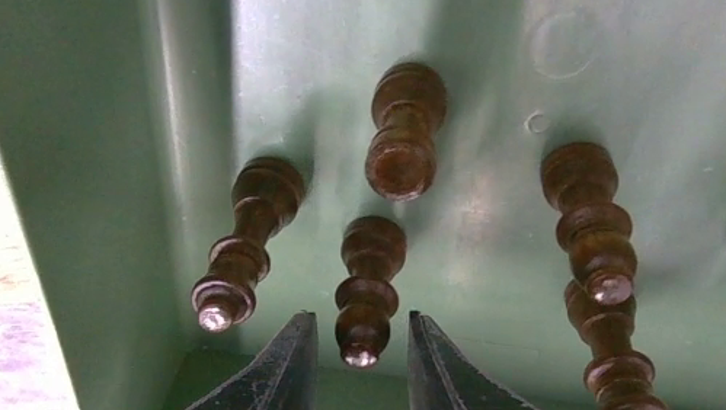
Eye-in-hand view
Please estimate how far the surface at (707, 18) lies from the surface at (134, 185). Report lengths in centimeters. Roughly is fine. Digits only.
12
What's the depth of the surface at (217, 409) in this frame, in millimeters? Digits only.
89
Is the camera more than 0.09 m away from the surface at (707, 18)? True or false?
true
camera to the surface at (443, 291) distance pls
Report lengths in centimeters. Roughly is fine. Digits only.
18
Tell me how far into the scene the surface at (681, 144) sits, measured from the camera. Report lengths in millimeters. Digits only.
143
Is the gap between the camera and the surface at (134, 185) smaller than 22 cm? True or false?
true
